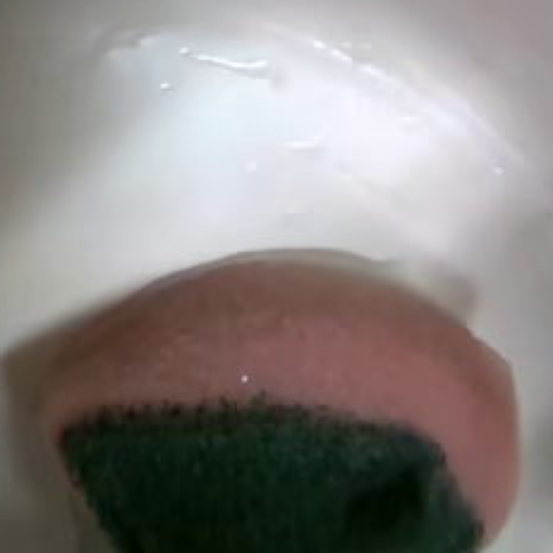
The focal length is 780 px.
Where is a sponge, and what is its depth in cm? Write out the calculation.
Position in the image: (276, 408)
Edge pixels: (96, 516), (480, 343)
Apparent size = √((480 − 96)² + (516 − 343)²) = 421 px
Real size ≈ 5.0 cm
Distance = focal length × real size / apparent size = 780 × 5.0 / 421 = 9.3 cm
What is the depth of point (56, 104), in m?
0.07
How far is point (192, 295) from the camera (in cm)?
8.7
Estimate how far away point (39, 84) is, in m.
0.07
